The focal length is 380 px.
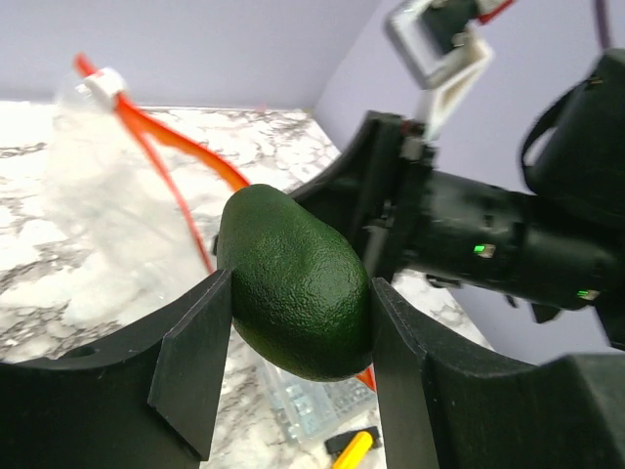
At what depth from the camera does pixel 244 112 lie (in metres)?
0.739

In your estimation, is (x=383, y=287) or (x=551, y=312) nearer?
(x=383, y=287)

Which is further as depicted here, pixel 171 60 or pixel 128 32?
pixel 171 60

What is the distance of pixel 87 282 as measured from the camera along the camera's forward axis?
39.6 cm

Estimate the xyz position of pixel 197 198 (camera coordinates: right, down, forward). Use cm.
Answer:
(-16.8, -5.8, 54.5)

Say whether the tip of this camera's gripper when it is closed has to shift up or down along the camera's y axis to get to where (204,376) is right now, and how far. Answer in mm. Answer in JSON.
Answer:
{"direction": "down", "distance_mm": 21}

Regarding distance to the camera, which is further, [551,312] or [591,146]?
[551,312]

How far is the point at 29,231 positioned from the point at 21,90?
21.5 cm

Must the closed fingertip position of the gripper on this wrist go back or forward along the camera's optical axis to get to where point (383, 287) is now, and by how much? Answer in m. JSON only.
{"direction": "back", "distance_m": 0.021}

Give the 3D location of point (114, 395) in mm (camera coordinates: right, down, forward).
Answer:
(-33, 25, 62)

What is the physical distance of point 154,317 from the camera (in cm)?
9.8

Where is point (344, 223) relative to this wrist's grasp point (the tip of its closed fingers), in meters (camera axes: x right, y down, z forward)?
(0.022, -0.027, 0.055)

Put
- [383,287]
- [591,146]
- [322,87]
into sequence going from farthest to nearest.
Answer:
[322,87] > [591,146] > [383,287]

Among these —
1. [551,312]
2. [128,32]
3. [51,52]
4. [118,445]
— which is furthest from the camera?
[128,32]

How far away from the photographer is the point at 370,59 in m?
0.779

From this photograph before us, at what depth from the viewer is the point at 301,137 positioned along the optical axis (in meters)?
0.795

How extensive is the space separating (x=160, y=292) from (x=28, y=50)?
1.088ft

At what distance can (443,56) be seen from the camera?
0.173 m

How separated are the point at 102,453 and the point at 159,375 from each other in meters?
0.018

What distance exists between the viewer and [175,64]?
585mm

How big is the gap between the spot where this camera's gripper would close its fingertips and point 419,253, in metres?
0.074

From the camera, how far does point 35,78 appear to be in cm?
48.2

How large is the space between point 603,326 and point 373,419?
348mm

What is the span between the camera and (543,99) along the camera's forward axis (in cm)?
60.5

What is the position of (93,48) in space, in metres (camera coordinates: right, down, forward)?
(-0.289, -0.248, 0.493)

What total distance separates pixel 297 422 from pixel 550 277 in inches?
12.79

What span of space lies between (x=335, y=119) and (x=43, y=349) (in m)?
0.710
